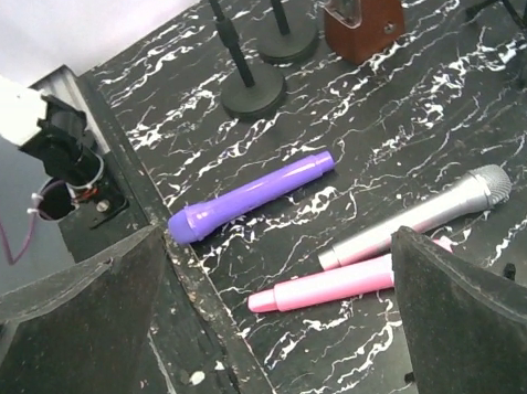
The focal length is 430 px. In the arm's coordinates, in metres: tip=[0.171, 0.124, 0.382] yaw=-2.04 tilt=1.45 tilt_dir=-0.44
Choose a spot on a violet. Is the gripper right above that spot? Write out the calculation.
Violet: at (252, 195)
Spot straight below the gripper: (370, 386)
Offset right in the picture ≈ -0.124 m
Offset up in the picture ≈ 0.229 m
Picture right, in the arm's axes = (cos(yaw), sin(yaw)) = (cos(-2.04), sin(-2.04)) = (-0.452, -0.892)
Picture up, in the arm's axes = (-sin(yaw), cos(yaw)) = (0.892, -0.452)
Move = offset right × picture right + offset up × picture up = -0.124 × (-0.452, -0.892) + 0.229 × (0.892, -0.452) = (0.260, 0.007) m
Goal = tip + move = (0.171, 0.124) + (0.260, 0.007) = (0.431, 0.131) m
Length of the move = √(0.260² + 0.007²) = 0.260 m
Lined up (within 0.02 m)? 0.260 ≥ 0.02, so no
